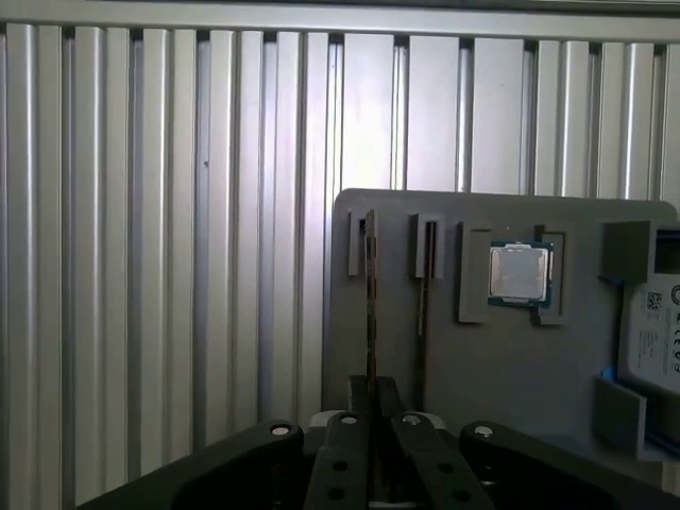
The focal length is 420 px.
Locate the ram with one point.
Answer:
(371,308)

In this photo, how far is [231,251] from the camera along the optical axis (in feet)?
0.826

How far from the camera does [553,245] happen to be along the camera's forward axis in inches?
9.33

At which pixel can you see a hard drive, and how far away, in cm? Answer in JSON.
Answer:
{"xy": [653, 330], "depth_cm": 22.0}

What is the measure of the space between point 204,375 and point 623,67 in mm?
316

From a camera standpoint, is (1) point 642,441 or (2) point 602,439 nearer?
(1) point 642,441

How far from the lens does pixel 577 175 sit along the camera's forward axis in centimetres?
25.3

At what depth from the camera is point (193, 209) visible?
0.251 m

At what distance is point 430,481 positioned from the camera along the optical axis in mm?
81

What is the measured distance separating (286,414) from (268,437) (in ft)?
0.539

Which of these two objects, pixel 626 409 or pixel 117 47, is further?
pixel 117 47

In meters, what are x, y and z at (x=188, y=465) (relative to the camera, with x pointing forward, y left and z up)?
(0.087, 0.032, -0.043)

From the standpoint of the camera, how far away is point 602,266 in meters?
0.246

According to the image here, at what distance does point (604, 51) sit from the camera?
0.250 m

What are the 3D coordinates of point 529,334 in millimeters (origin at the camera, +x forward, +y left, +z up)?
(249, -112, -44)

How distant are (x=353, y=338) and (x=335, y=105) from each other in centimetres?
13.9

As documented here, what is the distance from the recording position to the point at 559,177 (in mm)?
253

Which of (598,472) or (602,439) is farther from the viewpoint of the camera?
(602,439)

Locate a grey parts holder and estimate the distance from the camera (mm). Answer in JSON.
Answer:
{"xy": [478, 362], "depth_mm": 249}

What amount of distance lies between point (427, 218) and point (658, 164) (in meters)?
0.156

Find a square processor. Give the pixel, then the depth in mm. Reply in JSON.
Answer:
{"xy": [520, 272], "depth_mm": 238}
